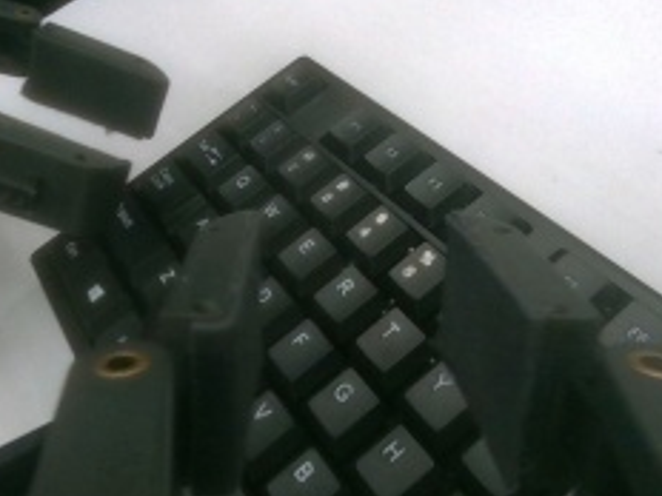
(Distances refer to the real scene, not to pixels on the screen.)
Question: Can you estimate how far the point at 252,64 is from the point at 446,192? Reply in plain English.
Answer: Approximately 13.6 cm.

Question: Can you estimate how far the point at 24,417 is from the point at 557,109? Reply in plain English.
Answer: Approximately 20.5 cm.

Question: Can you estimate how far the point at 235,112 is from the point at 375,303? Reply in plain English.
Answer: Approximately 10.1 cm.

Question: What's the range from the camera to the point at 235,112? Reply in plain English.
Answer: 22.7 cm or so.

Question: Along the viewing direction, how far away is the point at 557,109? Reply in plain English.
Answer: I'd estimate 21.7 cm.

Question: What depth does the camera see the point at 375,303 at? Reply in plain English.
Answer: Somewhere near 16.6 cm.

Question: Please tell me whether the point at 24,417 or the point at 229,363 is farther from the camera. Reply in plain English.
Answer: That would be the point at 24,417.

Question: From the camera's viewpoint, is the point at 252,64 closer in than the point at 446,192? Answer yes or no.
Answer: No

